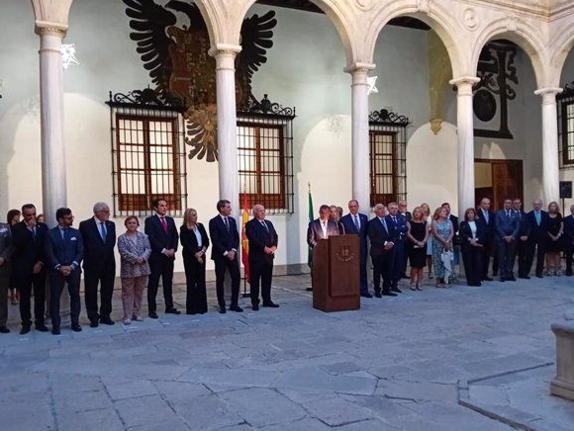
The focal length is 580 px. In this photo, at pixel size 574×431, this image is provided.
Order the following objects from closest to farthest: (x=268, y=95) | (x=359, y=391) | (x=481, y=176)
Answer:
(x=359, y=391), (x=268, y=95), (x=481, y=176)

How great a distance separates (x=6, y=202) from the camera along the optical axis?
10151 millimetres

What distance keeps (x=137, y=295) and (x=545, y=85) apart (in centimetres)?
997

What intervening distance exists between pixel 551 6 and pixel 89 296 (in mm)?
11297

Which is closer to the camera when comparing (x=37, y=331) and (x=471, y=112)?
(x=37, y=331)

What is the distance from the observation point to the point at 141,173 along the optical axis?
1143 centimetres

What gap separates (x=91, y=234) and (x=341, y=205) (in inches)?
288

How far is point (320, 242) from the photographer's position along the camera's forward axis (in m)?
8.16

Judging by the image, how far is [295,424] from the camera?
148 inches

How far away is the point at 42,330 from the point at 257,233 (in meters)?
3.10

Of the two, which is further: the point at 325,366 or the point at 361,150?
the point at 361,150

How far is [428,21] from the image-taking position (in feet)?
37.8

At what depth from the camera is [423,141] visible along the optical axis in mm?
14647

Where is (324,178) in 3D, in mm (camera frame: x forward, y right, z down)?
(13367, 847, -847)

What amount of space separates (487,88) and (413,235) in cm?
731

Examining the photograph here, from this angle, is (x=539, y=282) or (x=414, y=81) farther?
(x=414, y=81)

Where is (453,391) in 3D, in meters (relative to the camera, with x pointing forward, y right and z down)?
(4.42, 1.26, 1.34)

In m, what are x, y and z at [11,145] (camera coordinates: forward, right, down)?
(10.28, -4.88, -1.23)

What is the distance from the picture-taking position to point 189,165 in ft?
38.8

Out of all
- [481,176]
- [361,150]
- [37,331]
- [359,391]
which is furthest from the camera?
[481,176]

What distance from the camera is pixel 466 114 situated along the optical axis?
470 inches

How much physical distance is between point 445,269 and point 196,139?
18.0 feet

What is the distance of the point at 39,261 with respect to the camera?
714 centimetres
